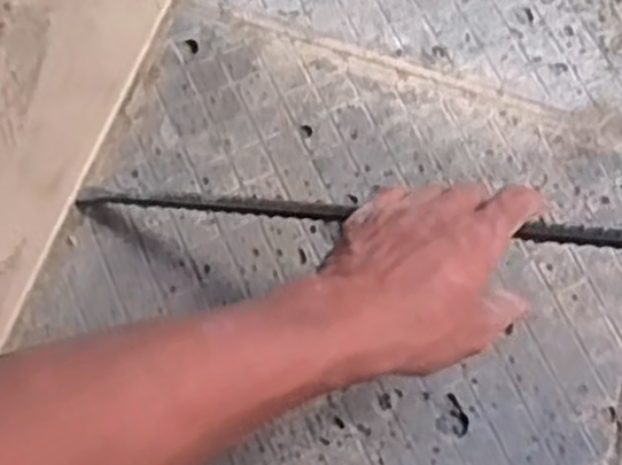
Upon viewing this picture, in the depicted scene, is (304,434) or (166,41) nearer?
(304,434)

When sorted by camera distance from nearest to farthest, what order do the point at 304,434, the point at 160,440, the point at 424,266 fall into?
the point at 160,440 < the point at 424,266 < the point at 304,434

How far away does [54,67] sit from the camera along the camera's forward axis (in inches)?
25.42

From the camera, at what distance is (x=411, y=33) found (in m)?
0.652

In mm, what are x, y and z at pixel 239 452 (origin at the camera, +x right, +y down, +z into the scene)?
(-44, 137, 570)

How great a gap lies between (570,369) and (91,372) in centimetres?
37.8

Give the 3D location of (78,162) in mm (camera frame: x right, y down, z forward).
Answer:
(-159, -48, 624)

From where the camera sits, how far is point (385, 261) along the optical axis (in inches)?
16.72

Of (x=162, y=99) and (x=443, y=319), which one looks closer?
(x=443, y=319)

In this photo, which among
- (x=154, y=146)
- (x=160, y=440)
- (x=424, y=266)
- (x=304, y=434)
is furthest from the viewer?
(x=154, y=146)

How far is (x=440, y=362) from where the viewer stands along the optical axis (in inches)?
16.92

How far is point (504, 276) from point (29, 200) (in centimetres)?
32.5

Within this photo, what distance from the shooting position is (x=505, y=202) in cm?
46.9

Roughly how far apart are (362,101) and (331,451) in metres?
0.241

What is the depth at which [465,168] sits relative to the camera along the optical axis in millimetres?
619

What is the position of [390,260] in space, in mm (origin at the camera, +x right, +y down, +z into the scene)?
(38, 13, 426)

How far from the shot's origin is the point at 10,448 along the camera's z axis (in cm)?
25.8

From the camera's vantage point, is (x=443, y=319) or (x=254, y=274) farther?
(x=254, y=274)

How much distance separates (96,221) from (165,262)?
0.056m

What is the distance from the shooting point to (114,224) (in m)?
0.615

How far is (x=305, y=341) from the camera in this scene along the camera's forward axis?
14.22 inches

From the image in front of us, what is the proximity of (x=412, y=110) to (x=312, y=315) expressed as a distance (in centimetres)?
29.4
